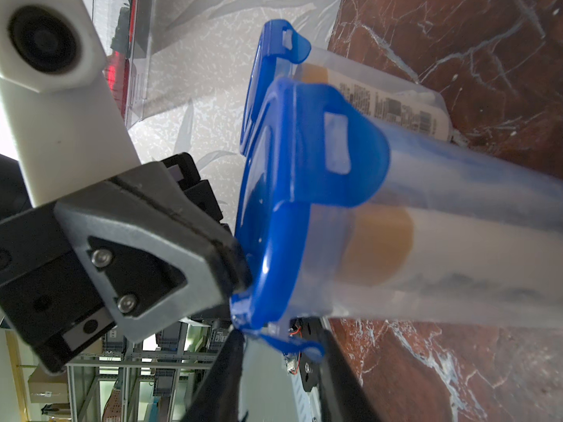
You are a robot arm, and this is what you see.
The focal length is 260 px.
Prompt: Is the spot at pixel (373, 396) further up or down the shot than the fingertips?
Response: down

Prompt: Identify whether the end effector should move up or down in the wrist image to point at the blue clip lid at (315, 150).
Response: up

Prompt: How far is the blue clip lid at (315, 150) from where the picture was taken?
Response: ~7 centimeters

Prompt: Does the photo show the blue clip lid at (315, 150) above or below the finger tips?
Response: above

